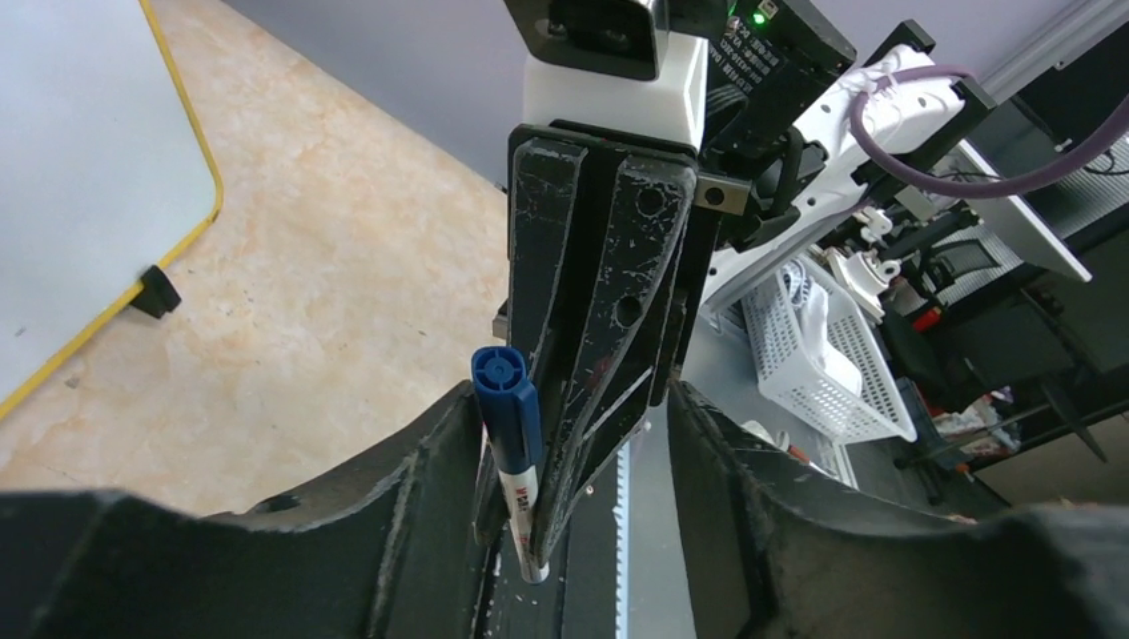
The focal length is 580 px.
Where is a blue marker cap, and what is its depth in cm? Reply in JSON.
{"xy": [507, 405], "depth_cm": 12.4}
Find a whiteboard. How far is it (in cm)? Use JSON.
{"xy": [107, 176], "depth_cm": 32.5}
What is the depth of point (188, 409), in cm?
35.9
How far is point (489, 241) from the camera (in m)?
0.661
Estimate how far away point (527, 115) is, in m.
0.186
